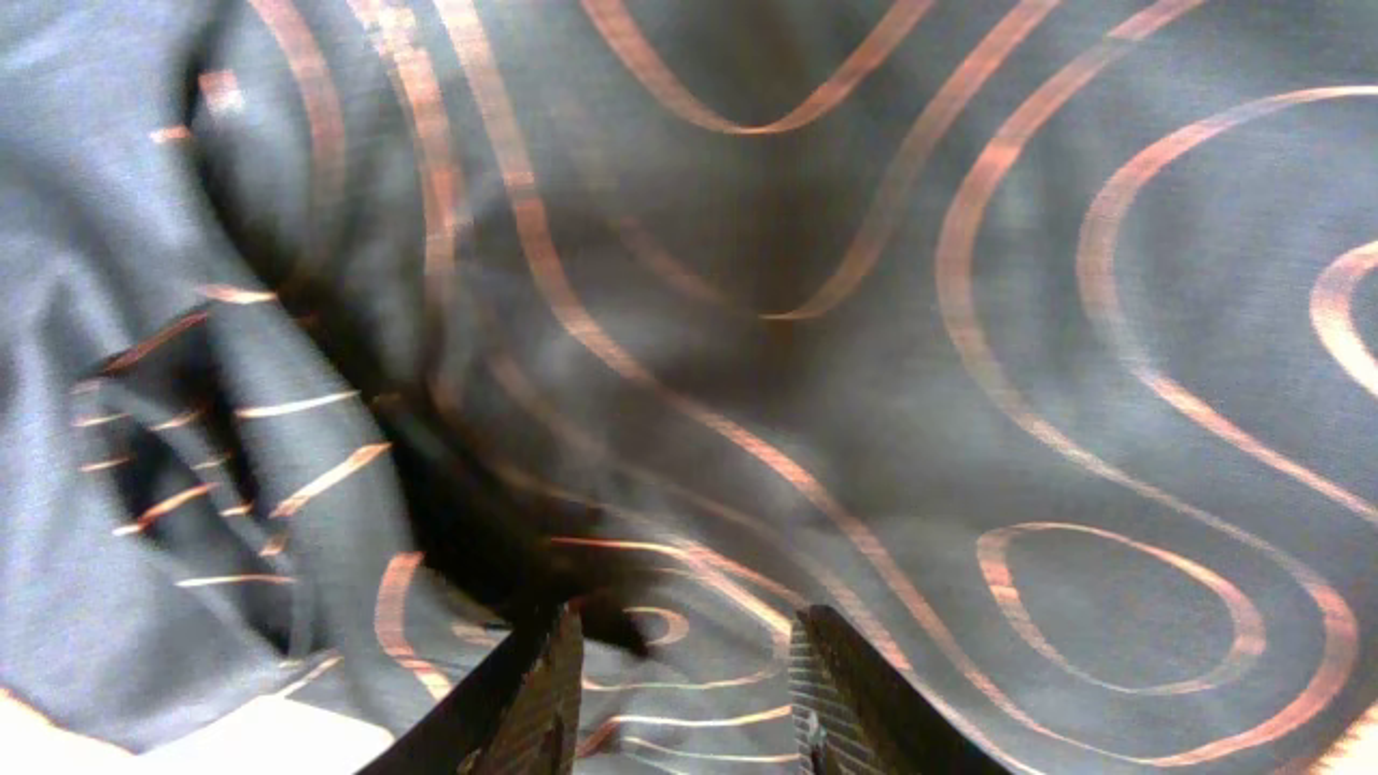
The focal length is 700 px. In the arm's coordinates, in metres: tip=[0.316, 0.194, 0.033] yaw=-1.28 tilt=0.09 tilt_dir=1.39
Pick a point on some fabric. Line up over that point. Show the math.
Fabric: pixel (858, 289)
Where the gripper would land: (694, 541)
Gap right in the picture ≈ 0.023 m
Gap up in the picture ≈ 0.042 m
Picture right, in the arm's axes = (cos(yaw), sin(yaw)) = (cos(-1.28), sin(-1.28)) = (0.287, -0.958)
Picture up, in the arm's axes = (-sin(yaw), cos(yaw)) = (0.958, 0.287)
Move = gap right × picture right + gap up × picture up = 0.023 × (0.287, -0.958) + 0.042 × (0.958, 0.287) = (0.047, -0.010) m
New position = tip + move = (0.316, 0.194) + (0.047, -0.010) = (0.363, 0.184) m
Distance to move = √(0.047² + (-0.010)²) = 0.048 m
Lined up before moving (within 0.02 m)? 0.048 ≥ 0.02, so no
